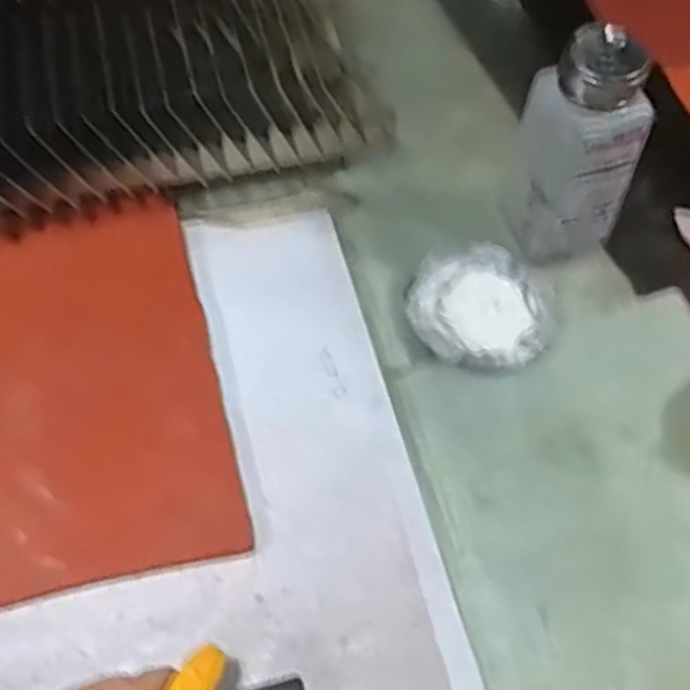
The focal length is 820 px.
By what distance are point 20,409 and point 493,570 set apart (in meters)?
0.244

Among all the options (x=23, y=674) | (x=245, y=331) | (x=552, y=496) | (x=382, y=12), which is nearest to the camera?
(x=23, y=674)

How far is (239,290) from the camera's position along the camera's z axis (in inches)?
18.31

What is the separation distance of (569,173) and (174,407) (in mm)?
235

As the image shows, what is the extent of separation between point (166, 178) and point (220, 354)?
11.1 cm

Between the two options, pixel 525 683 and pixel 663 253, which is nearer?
pixel 525 683

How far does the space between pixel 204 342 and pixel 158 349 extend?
25mm

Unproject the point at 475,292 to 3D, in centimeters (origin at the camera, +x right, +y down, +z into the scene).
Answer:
(7.5, -3.0, 46.7)

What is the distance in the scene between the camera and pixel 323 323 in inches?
17.86

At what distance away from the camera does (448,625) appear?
367 mm

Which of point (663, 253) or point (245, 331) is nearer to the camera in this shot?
point (245, 331)

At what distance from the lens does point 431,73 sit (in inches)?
21.80

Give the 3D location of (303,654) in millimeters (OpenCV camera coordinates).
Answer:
(-18, 135, 358)

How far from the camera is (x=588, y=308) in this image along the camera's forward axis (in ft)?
1.541

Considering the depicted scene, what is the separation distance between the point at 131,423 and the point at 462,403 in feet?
0.559

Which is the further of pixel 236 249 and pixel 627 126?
pixel 236 249

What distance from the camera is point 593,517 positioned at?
400 mm

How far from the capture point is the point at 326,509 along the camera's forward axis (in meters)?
0.394

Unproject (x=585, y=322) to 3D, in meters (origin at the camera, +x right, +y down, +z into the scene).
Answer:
(0.136, -0.013, 0.464)

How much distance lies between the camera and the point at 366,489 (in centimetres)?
40.0

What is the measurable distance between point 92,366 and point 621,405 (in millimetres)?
280

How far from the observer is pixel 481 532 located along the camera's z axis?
39.5 centimetres

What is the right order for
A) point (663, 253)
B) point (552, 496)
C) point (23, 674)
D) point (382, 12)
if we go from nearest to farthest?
point (23, 674) → point (552, 496) → point (663, 253) → point (382, 12)
